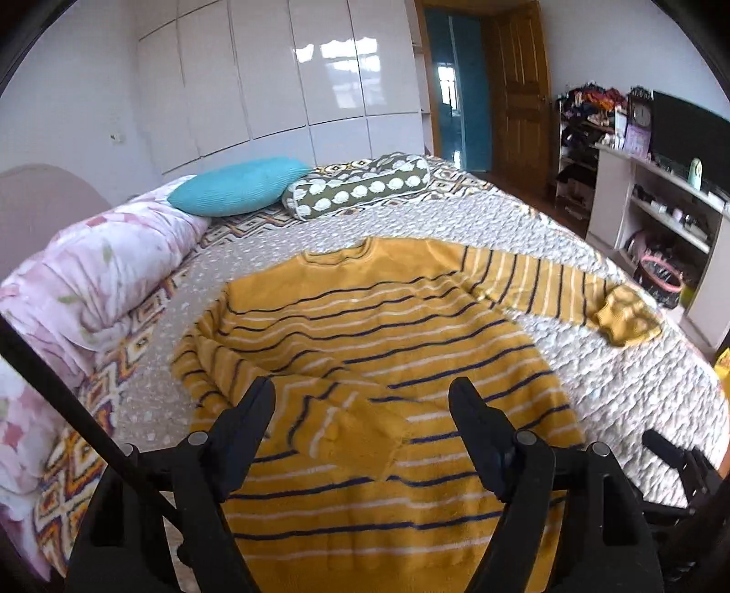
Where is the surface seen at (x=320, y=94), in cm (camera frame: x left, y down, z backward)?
(29.7, -150.4, -155.6)

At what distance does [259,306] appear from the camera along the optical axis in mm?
415

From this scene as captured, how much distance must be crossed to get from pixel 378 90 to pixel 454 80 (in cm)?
136.9

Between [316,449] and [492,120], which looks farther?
[492,120]

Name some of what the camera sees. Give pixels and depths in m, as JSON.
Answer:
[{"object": "bed", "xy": [594, 366], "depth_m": 0.239}]

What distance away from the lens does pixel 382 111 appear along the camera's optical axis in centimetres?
171.3

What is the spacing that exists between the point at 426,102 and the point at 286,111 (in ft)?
4.163

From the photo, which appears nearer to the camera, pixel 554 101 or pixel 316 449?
pixel 316 449

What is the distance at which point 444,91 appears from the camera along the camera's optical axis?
7.449ft

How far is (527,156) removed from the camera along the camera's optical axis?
209.8cm

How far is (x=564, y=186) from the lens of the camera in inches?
66.94

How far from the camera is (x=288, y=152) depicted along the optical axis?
1.800 m

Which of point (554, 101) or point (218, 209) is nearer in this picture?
point (218, 209)

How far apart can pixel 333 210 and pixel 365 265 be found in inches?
12.61

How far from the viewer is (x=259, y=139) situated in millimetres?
1684

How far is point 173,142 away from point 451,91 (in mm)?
2743

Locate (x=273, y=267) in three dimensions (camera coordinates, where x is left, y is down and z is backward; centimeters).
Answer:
(16.3, -7.1, -49.5)

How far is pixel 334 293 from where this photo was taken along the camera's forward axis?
39.7cm
